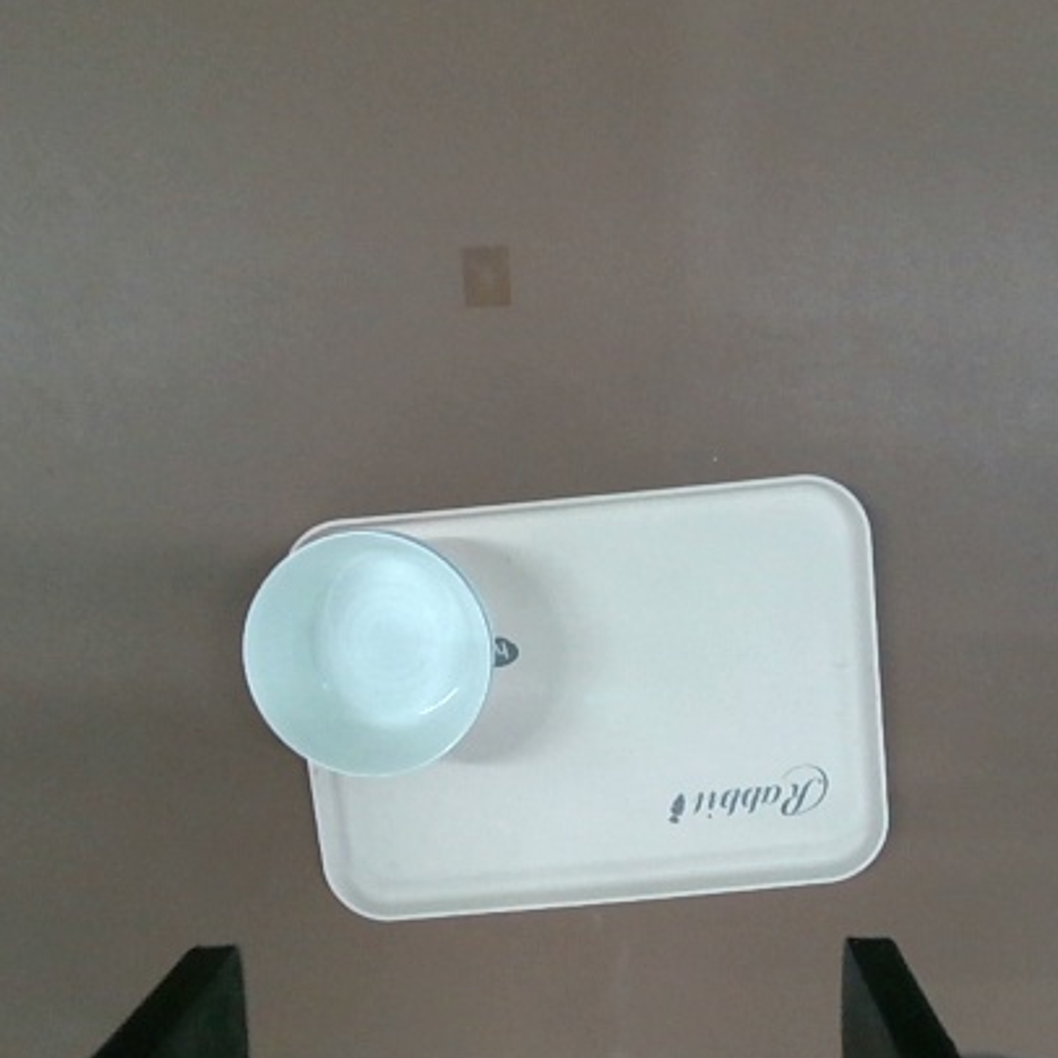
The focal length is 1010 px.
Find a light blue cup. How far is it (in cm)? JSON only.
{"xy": [371, 639], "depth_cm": 52.1}
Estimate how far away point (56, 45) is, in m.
0.50
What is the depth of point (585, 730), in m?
0.54
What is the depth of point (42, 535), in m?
0.54
